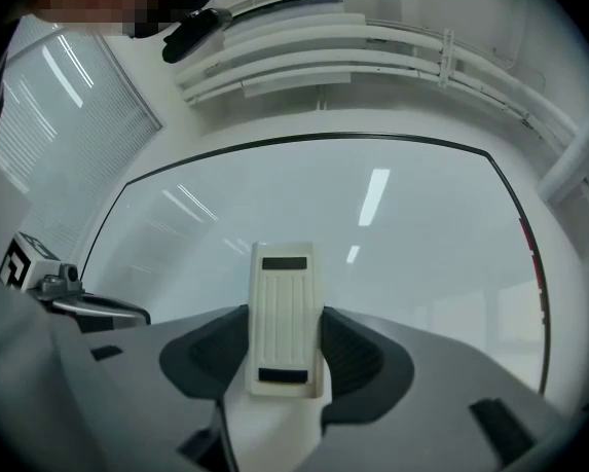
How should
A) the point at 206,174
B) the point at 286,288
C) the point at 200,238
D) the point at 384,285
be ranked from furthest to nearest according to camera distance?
the point at 206,174 > the point at 200,238 > the point at 384,285 > the point at 286,288

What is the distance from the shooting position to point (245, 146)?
1.007 ft

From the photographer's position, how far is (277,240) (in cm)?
19.0

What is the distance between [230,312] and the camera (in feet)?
0.27

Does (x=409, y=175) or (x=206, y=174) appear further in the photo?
(x=206, y=174)

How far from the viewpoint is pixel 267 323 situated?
96 mm

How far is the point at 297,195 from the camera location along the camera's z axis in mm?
215

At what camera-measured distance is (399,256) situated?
154mm

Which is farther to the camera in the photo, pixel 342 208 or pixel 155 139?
pixel 155 139

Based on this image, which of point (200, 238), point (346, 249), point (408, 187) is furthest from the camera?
point (200, 238)

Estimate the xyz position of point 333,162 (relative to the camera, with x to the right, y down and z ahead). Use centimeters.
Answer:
(6.4, -11.7, 23.4)

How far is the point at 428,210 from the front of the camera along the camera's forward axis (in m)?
0.17

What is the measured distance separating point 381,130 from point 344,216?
37.31 inches

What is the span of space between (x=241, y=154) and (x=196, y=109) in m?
1.48

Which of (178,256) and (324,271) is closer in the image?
(324,271)

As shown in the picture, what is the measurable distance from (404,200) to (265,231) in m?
0.19

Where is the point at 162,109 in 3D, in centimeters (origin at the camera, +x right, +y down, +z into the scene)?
(-100.5, -97.9, 74.4)

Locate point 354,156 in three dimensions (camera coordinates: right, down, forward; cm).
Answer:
(10.0, -13.0, 23.3)

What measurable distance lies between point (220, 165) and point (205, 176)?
42 mm

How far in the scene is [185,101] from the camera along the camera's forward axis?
2.956ft

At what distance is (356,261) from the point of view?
16.2 cm

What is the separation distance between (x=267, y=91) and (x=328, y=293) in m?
1.49

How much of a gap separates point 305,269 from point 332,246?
0.257 feet
